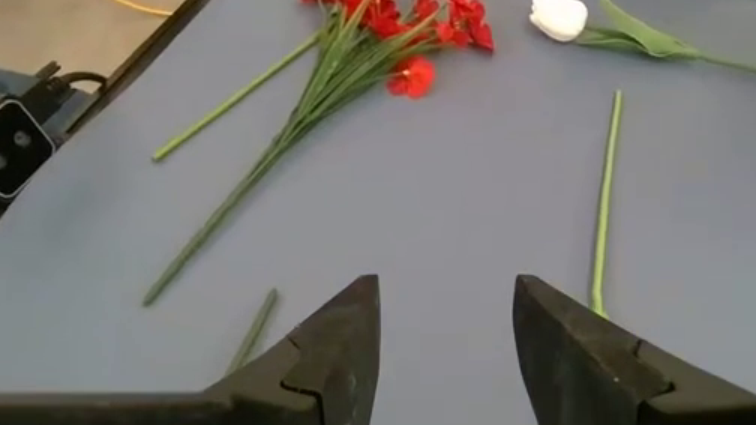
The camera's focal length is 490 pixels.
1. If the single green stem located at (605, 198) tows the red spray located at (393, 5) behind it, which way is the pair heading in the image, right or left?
right
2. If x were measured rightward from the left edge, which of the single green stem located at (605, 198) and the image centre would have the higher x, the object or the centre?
the object
